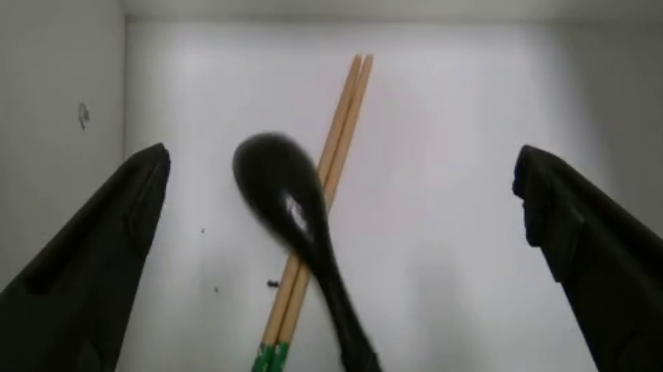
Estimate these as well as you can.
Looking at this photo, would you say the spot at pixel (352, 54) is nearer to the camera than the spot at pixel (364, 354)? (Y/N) N
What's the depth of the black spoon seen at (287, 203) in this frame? 21.9 centimetres
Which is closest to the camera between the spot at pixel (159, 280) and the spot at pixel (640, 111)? The spot at pixel (159, 280)
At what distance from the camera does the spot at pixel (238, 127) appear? 23.9 centimetres
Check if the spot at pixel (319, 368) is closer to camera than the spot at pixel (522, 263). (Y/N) Y
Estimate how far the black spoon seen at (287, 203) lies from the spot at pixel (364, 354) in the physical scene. 8.0 centimetres
